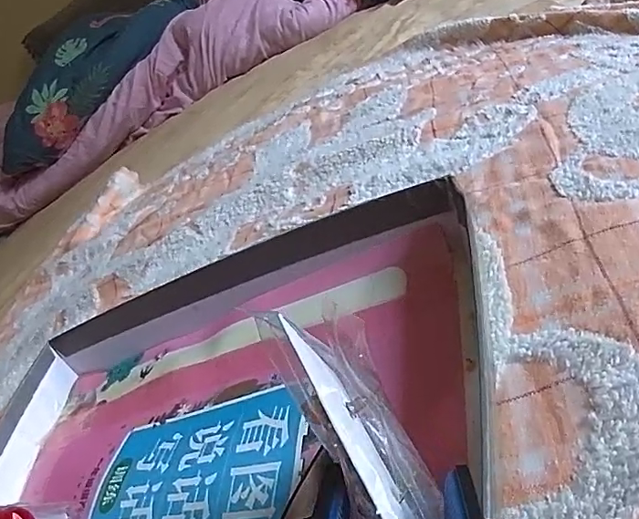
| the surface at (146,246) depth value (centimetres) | 55 |
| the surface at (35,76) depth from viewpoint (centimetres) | 145 |
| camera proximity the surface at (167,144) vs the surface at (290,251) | surface at (290,251) |
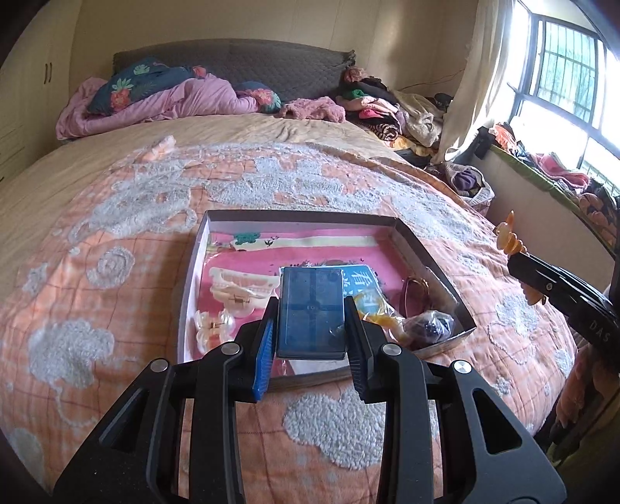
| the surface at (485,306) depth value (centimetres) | 29 |
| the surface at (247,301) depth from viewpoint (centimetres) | 22 |
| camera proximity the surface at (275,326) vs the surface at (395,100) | surface at (275,326) |
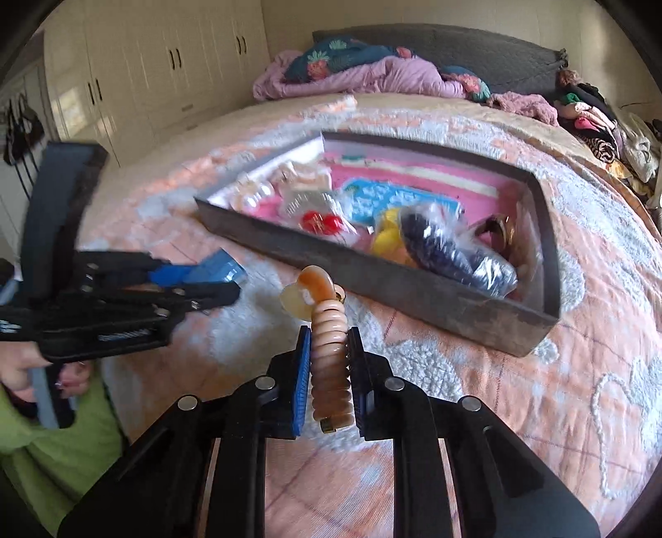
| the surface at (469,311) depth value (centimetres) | 12 |
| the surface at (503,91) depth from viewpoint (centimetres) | 112 |
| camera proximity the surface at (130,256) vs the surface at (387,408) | surface at (387,408) |
